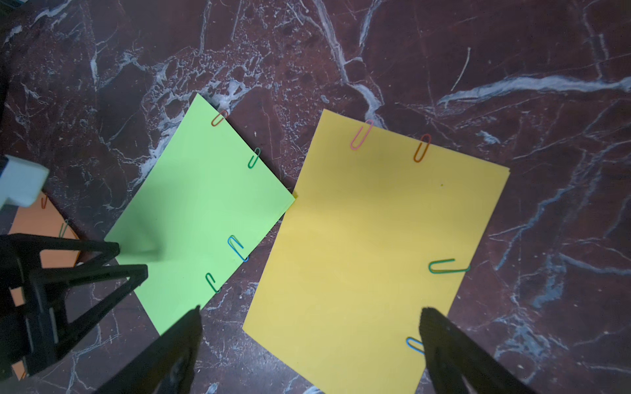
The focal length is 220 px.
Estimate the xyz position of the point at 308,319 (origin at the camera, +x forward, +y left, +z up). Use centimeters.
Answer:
(19.8, 0.1, -10.4)

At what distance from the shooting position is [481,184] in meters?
0.16

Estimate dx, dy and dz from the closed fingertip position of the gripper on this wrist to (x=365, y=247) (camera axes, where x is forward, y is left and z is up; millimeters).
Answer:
(93, -46, 9)

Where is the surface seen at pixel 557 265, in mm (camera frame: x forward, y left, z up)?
(153, -172, -46)

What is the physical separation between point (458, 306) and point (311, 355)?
127 millimetres

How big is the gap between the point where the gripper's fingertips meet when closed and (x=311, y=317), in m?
0.11

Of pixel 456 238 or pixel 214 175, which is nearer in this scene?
pixel 456 238

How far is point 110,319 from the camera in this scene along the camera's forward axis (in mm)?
265

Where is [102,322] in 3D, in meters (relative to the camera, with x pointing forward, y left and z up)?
(0.268, 0.251, -0.145)

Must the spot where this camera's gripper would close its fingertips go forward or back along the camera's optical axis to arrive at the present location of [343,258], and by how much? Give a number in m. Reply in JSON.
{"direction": "forward", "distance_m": 0.097}

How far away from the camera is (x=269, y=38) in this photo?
22.7 cm

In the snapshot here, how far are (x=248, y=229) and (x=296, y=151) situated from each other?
0.281ft

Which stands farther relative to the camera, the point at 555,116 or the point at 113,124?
the point at 113,124

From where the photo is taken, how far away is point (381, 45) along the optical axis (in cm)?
19.5

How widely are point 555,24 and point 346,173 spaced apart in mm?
181

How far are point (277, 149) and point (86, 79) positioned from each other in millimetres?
306

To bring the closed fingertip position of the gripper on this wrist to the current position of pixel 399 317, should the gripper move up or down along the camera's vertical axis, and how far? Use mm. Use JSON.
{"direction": "down", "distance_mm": 42}

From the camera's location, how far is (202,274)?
232 millimetres

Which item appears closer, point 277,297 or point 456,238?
point 456,238

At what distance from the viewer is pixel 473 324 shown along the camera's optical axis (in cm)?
16.4

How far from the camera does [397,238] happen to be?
18.1 centimetres

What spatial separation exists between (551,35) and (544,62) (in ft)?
0.06

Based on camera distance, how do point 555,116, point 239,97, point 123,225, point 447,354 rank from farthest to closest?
point 123,225, point 239,97, point 555,116, point 447,354

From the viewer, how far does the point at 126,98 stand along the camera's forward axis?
27.9 cm

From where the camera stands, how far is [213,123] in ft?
0.79

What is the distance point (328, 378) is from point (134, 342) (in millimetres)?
225

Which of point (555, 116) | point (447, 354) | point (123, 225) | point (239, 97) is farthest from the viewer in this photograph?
point (123, 225)
